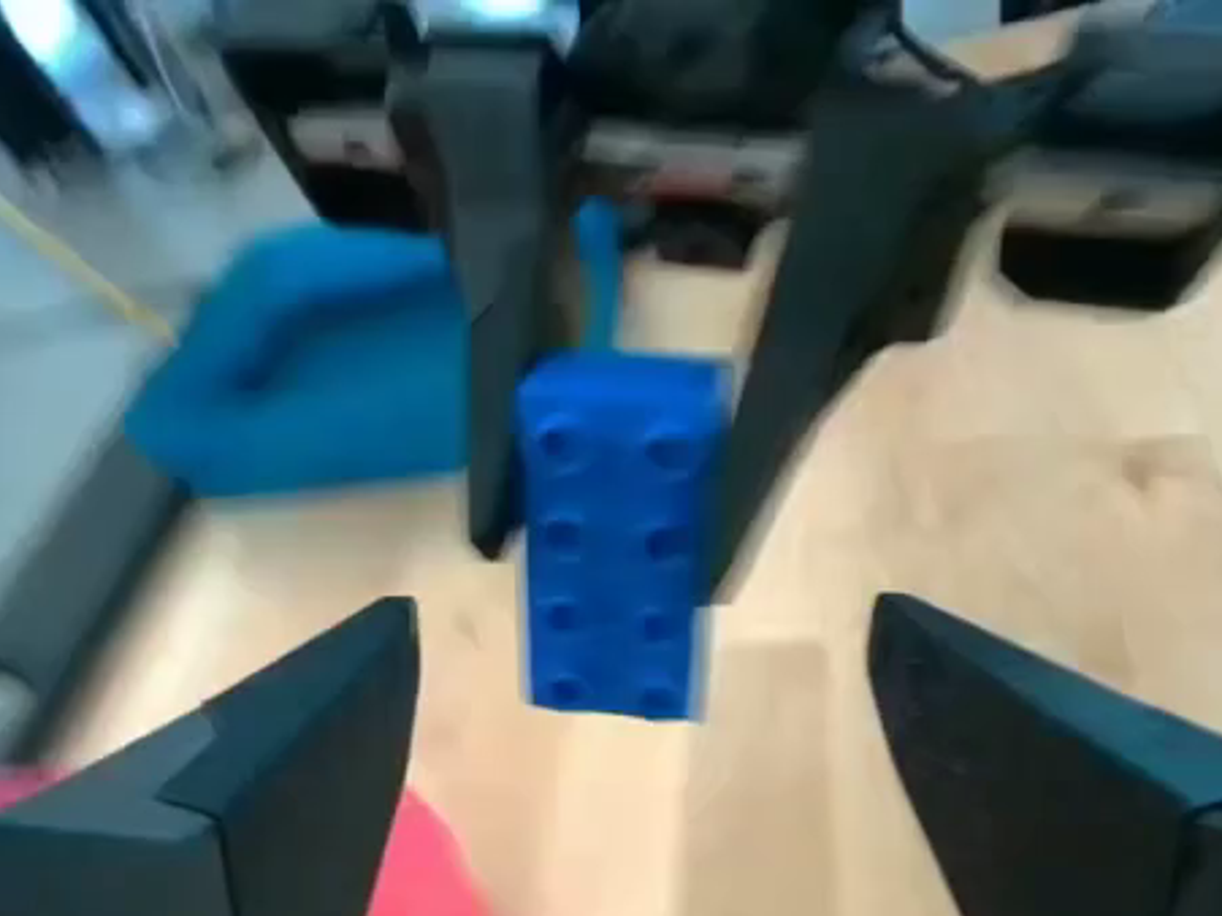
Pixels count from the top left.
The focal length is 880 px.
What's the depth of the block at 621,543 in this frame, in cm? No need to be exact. That's 14 cm.
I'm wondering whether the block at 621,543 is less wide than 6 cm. Yes.
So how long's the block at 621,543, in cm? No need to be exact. Best guess, 6 cm.
